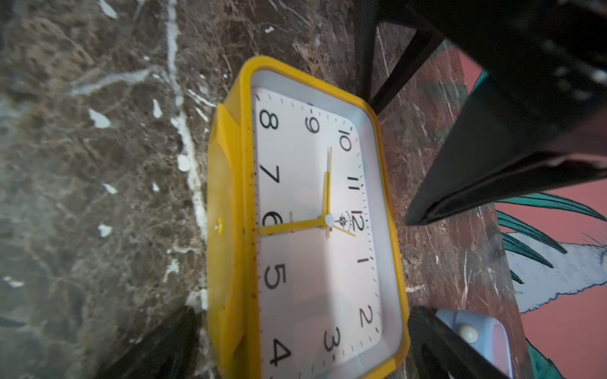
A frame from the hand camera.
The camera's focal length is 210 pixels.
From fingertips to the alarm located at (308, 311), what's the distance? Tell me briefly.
The distance from the fingertips to the alarm located at (308, 311) is 6 millimetres.
